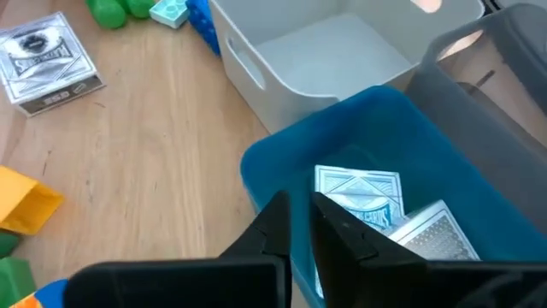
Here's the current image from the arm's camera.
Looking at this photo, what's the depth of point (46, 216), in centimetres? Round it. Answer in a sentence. Point (46, 216) has a depth from the camera of 19 centimeters.
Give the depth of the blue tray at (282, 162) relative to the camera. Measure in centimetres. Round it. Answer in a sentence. Measured from the camera, the blue tray at (282, 162) is 19 centimeters away.
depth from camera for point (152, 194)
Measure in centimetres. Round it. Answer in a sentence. Seen from the camera, point (152, 194) lies at a depth of 21 centimeters.
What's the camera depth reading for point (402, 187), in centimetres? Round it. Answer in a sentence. Point (402, 187) appears at a camera distance of 21 centimeters.
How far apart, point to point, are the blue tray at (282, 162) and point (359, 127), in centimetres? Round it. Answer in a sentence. Measured point to point, the blue tray at (282, 162) and point (359, 127) are 7 centimeters apart.
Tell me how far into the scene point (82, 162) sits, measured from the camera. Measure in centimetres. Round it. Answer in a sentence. The camera sees point (82, 162) at a depth of 22 centimeters.
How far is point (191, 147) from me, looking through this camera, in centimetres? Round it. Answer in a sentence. Seen from the camera, point (191, 147) lies at a depth of 23 centimeters.
